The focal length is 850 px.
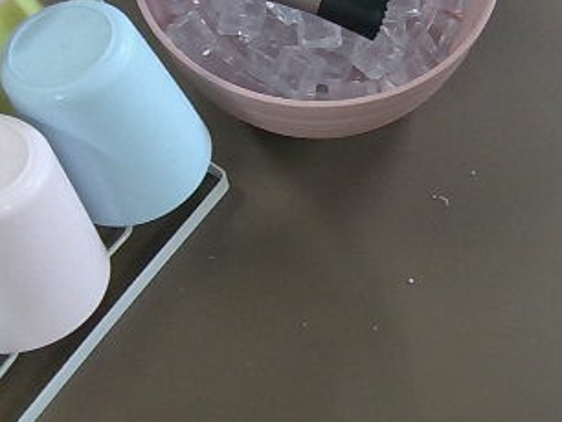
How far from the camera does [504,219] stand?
49.4 centimetres

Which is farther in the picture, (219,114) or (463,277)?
(219,114)

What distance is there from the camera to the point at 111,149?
1.225 feet

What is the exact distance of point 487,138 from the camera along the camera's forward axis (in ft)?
1.698

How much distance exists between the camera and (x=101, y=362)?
47.1 cm

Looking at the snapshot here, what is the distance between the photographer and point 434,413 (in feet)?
1.469

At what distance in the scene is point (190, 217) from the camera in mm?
502

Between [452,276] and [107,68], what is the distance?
0.228 meters

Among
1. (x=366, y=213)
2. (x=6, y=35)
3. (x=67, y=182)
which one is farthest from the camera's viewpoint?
(x=366, y=213)

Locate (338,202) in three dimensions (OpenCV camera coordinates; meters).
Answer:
(0.034, -0.005, 0.504)

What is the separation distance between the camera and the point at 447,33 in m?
0.480

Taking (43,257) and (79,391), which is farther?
(79,391)

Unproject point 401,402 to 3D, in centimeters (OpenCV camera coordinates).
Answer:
(6.4, 10.3, 45.1)

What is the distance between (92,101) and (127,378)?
6.76 inches

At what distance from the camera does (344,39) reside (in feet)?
1.607

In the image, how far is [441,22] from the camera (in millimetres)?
485

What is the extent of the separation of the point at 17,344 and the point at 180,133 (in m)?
0.114

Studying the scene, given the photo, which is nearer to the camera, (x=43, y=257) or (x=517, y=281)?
(x=43, y=257)

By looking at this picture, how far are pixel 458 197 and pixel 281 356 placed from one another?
14.1 cm

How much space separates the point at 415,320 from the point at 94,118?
210 millimetres

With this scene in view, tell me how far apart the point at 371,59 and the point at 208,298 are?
0.536 feet

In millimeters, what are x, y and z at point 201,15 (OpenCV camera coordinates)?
(-43, -107, 481)

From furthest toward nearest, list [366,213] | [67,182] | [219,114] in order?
[219,114], [366,213], [67,182]
